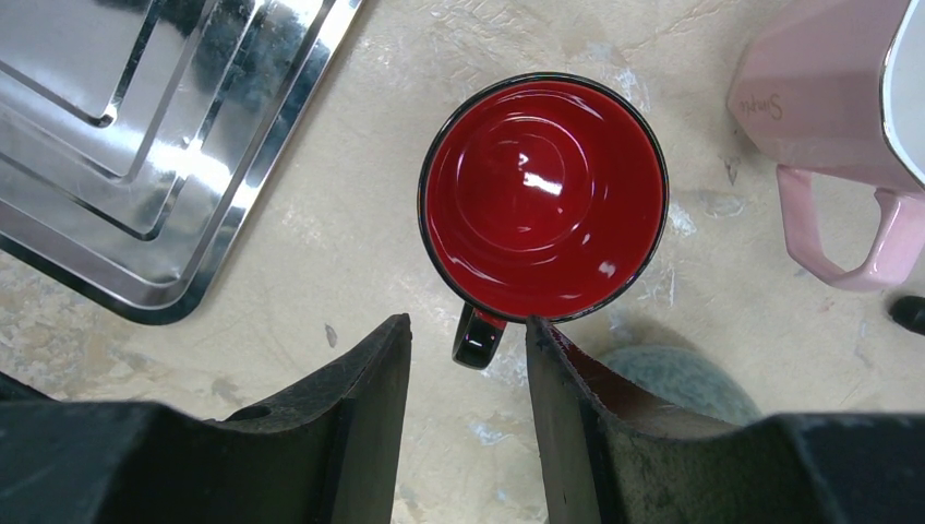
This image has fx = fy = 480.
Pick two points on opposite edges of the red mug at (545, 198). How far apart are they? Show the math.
Actual size ≈ 8.6 cm
Opposite edges: (420, 198), (667, 198)
Apparent size = 667 - 420 = 247 px
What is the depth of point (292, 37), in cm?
22.8
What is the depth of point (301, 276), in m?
0.265
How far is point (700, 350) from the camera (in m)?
0.273
